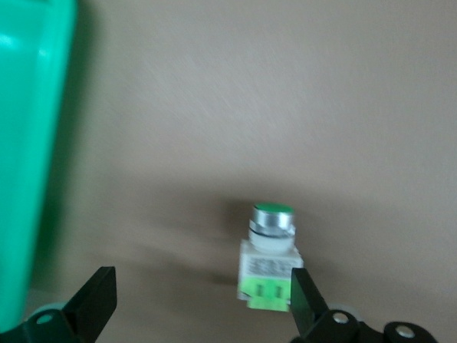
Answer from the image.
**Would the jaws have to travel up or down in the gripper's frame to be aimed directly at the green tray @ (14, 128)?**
Up.

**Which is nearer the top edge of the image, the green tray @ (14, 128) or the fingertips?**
The green tray @ (14, 128).

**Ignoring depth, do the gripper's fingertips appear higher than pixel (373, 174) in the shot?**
No.

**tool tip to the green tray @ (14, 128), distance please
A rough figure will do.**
7 inches.

